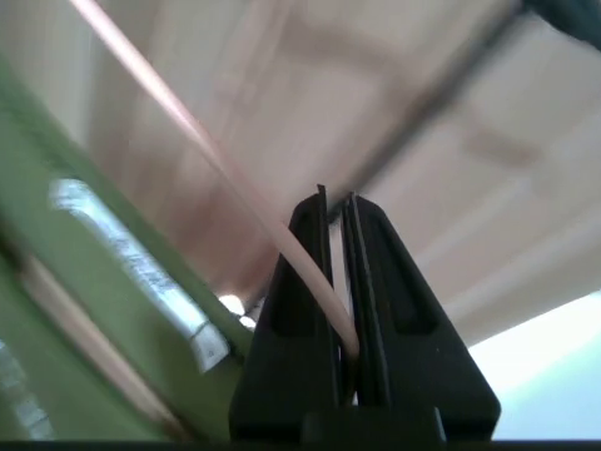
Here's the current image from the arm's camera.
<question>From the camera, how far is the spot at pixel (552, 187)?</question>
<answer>839 millimetres</answer>
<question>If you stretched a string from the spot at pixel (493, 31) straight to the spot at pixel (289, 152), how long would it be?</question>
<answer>398 millimetres</answer>
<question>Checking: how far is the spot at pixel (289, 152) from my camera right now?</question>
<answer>804 millimetres</answer>
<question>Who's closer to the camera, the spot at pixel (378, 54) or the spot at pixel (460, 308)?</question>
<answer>the spot at pixel (378, 54)</answer>
